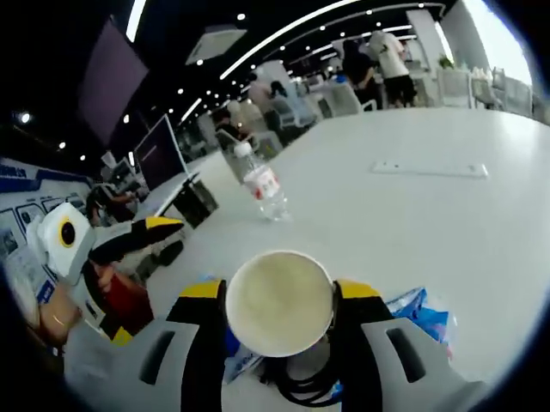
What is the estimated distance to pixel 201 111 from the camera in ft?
13.262

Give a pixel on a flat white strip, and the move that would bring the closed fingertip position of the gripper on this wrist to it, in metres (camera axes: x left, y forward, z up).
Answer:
(430, 170), offset (-0.310, 0.156, 0.123)

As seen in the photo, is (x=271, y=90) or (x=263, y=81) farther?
(x=263, y=81)

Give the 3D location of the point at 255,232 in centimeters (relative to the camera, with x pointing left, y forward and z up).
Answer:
(5.1, 39.4, -6.5)

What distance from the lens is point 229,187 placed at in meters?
2.057

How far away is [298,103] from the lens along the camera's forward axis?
2520 mm

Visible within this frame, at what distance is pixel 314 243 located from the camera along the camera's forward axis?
11.54 inches

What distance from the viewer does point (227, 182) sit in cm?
204.0

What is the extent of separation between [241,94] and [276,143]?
2.350 m

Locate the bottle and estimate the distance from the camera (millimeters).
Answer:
(259, 184), 339 millimeters

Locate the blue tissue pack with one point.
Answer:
(425, 313)

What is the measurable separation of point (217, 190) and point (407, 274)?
1968 mm

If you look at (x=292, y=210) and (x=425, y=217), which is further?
(x=292, y=210)

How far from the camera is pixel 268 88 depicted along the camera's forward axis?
274.5cm

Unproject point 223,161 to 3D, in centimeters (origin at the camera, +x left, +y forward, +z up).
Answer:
(63.6, 201.4, 47.2)

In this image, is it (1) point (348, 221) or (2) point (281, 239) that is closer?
(1) point (348, 221)

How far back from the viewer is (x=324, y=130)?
2.631 feet

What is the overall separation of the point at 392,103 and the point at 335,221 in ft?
7.912

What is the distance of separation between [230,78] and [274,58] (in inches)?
51.50

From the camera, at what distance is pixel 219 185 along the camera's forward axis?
1.958 metres

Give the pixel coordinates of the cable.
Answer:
(301, 382)
